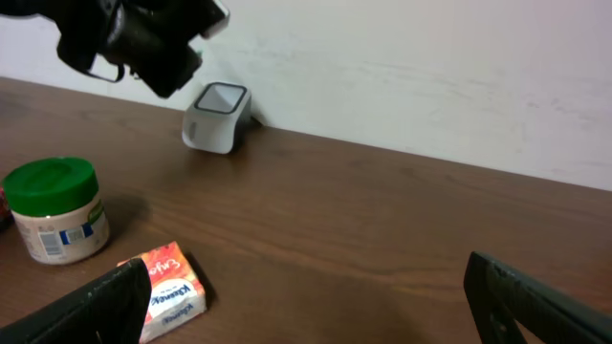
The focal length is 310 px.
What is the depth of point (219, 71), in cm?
60.4
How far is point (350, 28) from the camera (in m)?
0.523
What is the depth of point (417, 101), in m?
0.556
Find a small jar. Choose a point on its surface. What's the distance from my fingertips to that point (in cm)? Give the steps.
Where the fingertips would meet: at (302, 284), depth ≈ 9.5 cm
Small jar: at (52, 185), depth ≈ 25.7 cm
Ahead = object depth - fingertip depth = 25.7 - 9.5 = 16.2 cm
Right of the fingertips ≈ -21.0 cm
Down from the fingertips ≈ -2.2 cm
Straight-line distance = sqrt(ahead^2 + right^2 + down^2) = sqrt(16.2^2 + (-21.0)^2 + (-2.2)^2) = 26.6 cm
